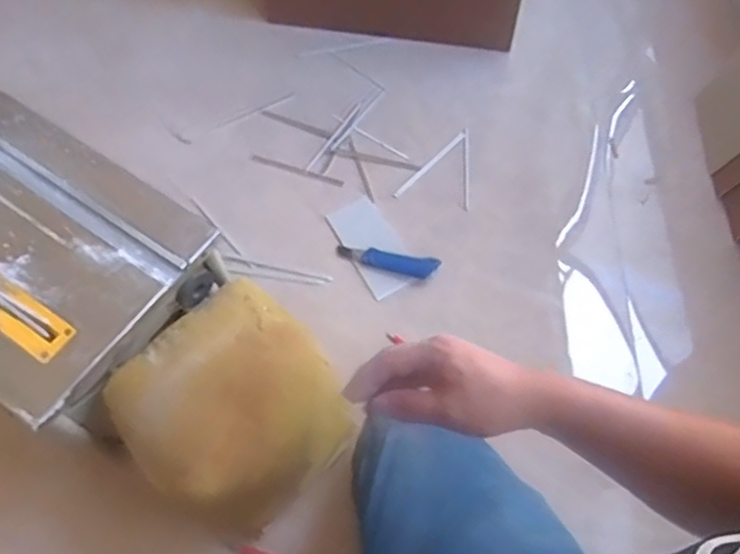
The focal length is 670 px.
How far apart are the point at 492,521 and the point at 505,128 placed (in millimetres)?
859

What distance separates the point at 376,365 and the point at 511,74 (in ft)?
3.134

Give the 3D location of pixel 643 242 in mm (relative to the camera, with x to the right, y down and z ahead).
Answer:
(496, -63, 1193)

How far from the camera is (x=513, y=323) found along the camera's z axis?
110.1 centimetres

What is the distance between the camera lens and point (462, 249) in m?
1.140

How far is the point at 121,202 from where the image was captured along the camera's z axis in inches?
33.61

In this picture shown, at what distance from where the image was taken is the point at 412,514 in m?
0.735

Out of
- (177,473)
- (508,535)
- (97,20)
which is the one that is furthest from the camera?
(97,20)

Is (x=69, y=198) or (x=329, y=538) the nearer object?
(x=69, y=198)

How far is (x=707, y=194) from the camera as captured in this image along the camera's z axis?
1174 mm

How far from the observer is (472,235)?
1.151 metres

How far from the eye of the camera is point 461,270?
1.126 meters

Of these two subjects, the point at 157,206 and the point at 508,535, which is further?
the point at 157,206

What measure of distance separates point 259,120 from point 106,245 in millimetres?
546

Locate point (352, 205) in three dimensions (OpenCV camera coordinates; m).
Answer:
(-0.031, -0.127, 1.165)

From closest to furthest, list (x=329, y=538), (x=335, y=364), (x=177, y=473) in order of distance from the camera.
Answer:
(x=177, y=473)
(x=329, y=538)
(x=335, y=364)

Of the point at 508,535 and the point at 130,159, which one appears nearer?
the point at 508,535

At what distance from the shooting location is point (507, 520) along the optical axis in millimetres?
679

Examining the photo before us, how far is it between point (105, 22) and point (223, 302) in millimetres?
885

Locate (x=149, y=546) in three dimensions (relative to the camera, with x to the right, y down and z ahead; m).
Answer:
(-0.305, 0.373, 0.940)

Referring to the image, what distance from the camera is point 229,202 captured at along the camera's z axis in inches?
46.05

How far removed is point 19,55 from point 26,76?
0.049m

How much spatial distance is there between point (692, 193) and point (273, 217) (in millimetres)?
749
